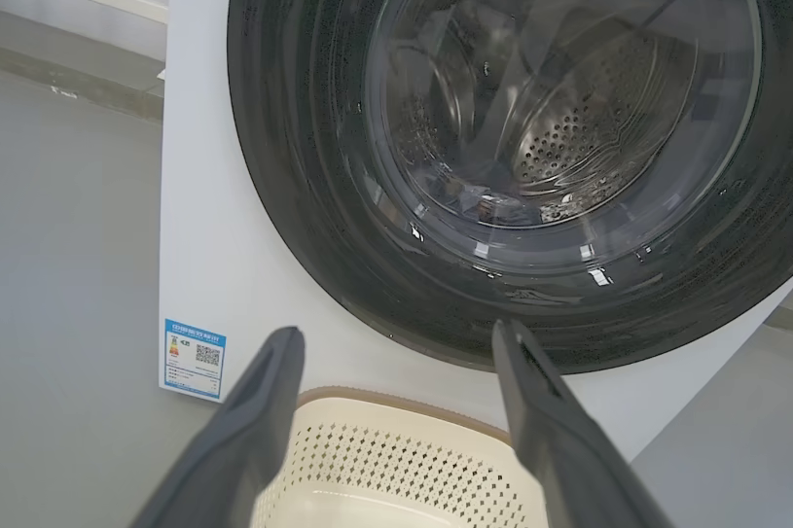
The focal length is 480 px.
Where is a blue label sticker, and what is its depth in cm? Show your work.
Pixel: (191, 343)
Endpoints: (164, 357), (222, 362)
Apparent size = √((222 − 164)² + (362 − 357)²) = 58 px
True size ≈ 6.6 cm
Depth = focal length × true size ÷ apparent size = 480 × 6.6 ÷ 58 = 54.6 cm
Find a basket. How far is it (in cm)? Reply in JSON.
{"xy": [398, 526], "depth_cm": 52.3}
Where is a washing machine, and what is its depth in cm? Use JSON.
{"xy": [545, 120], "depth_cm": 39.3}
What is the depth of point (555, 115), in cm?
38.9
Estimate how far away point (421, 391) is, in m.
0.52
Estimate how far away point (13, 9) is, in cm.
103.7
